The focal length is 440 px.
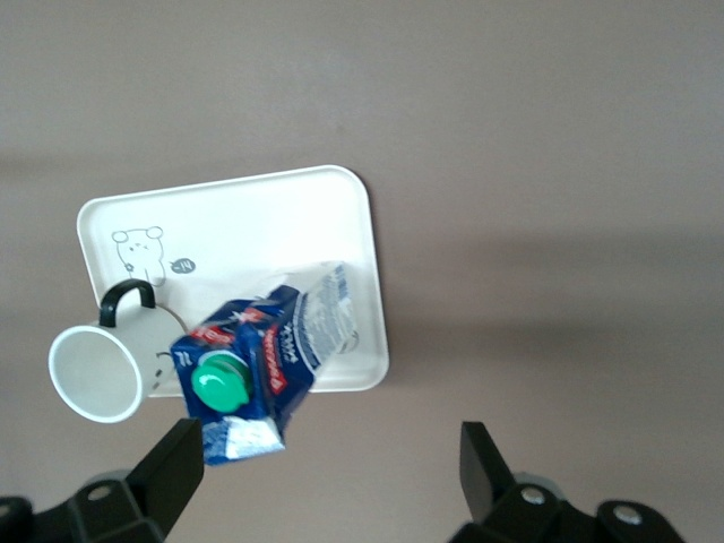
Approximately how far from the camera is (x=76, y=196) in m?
0.453

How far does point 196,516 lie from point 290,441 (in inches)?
6.80

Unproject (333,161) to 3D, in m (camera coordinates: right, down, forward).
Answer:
(-0.029, -0.102, 0.398)

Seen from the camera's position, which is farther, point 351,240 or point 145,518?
point 351,240

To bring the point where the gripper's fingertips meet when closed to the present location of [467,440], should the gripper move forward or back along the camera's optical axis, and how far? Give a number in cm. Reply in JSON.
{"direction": "back", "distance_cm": 2.8}

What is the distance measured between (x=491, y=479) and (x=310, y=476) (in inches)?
16.38

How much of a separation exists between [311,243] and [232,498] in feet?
1.060

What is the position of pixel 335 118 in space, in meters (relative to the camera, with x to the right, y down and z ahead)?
(-0.026, -0.138, 0.388)

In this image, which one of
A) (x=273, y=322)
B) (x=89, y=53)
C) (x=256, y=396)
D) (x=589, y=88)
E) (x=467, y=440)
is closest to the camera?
(x=467, y=440)

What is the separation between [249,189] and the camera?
0.417 meters

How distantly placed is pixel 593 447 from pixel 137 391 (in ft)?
1.470

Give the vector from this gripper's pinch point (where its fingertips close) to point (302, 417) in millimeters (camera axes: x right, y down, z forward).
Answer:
(-56, 95, 302)

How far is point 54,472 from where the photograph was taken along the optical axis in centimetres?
55.0

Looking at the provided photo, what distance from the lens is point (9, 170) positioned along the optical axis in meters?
0.459

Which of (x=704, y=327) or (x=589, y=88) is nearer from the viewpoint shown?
(x=589, y=88)

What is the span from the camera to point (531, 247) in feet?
1.261

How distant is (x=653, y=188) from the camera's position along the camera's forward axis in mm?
356

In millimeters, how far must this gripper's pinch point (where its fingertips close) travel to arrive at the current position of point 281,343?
129

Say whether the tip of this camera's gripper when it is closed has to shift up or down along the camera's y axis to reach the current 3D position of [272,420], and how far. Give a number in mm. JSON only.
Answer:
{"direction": "down", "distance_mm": 25}

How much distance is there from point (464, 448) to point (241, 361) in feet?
0.486

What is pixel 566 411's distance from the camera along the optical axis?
16.26 inches

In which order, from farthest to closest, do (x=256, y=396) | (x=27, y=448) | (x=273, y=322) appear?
(x=27, y=448) → (x=273, y=322) → (x=256, y=396)

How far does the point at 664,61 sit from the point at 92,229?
0.545m

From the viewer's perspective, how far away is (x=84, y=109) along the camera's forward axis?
0.429 m

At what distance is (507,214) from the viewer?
38.2 cm

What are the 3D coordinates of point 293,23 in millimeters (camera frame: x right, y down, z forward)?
(-62, -217, 376)

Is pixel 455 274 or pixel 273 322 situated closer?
pixel 273 322
